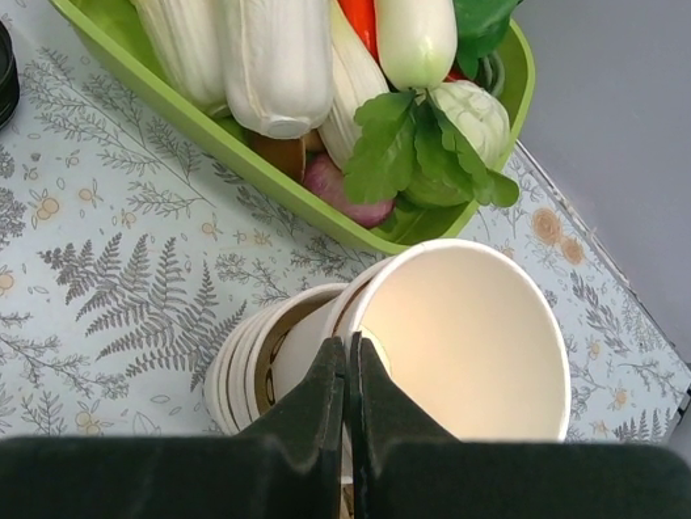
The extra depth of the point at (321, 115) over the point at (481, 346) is 132 mm.
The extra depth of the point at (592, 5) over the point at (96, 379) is 87 mm.
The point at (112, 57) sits 336 mm from the camera.
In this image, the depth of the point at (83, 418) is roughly 341 mm.
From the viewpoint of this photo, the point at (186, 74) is 361 mm away.
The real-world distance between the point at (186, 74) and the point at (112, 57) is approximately 47 mm.
